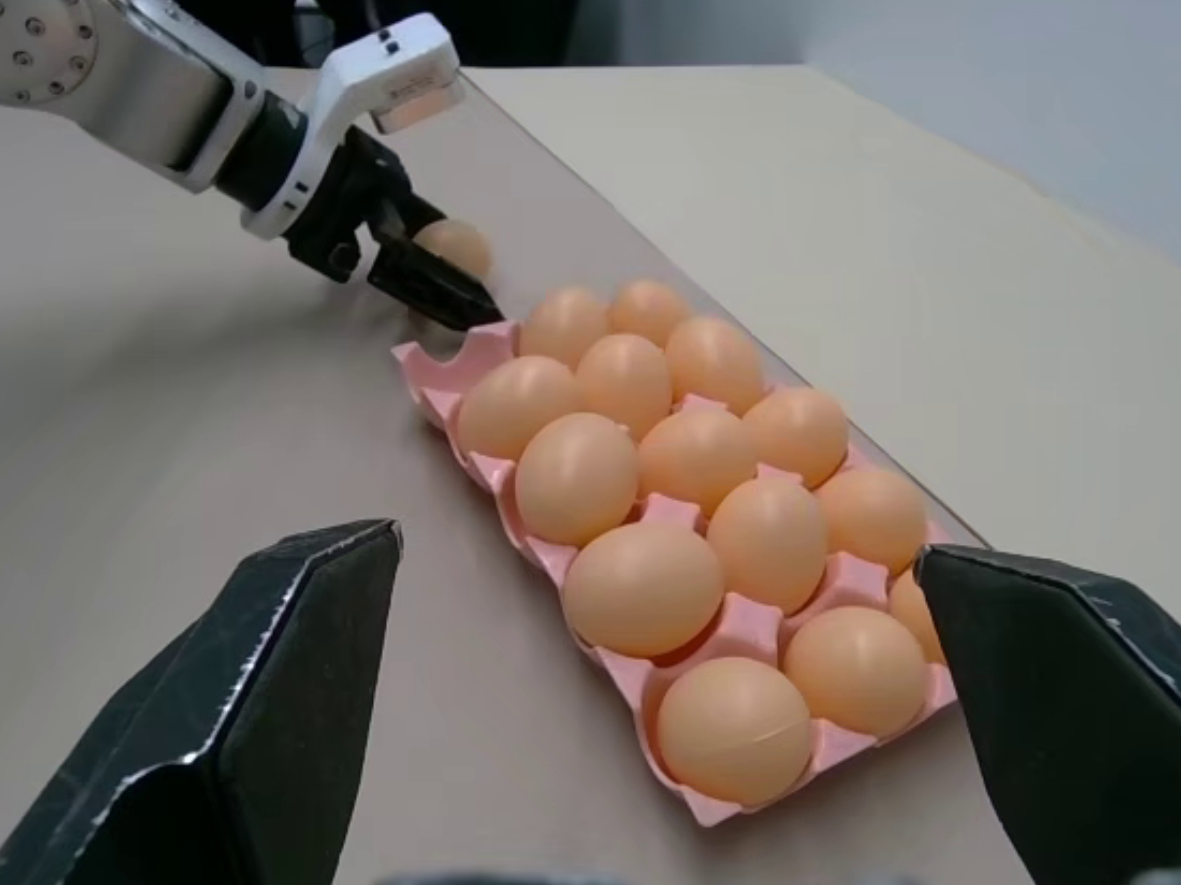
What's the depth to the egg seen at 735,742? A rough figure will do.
21 cm

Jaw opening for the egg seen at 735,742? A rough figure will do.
4 cm

